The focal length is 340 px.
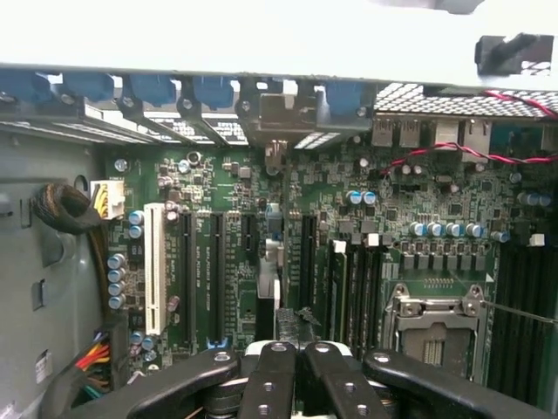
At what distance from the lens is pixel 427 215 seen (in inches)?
9.40

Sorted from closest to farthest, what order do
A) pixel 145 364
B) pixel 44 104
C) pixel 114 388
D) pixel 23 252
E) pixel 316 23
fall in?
pixel 316 23 → pixel 44 104 → pixel 23 252 → pixel 114 388 → pixel 145 364

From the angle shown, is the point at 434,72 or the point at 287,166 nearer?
the point at 434,72

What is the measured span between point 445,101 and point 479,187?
10.3cm

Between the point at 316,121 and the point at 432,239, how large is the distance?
0.160m

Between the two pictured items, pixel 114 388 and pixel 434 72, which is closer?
pixel 434 72

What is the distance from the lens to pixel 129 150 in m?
0.226

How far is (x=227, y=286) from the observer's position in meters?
0.238

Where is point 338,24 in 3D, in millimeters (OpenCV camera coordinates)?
(14, -44, 79)

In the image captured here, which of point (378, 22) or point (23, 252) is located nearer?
point (378, 22)

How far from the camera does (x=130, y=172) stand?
8.95 inches

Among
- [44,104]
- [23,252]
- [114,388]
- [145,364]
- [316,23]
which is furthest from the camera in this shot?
[145,364]

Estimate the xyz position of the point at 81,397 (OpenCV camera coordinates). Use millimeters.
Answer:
(-114, 107, 197)

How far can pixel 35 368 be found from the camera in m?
0.172

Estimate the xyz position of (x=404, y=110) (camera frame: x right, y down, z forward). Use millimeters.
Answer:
(72, -59, 195)

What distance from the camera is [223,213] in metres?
0.230

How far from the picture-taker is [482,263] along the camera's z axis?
0.792 feet

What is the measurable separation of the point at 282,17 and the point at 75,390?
20.8cm

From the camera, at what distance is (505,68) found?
82mm

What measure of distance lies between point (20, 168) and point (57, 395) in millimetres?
117

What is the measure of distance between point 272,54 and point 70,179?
0.171 m

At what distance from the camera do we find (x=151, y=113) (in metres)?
0.123

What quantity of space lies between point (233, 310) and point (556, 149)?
9.35 inches
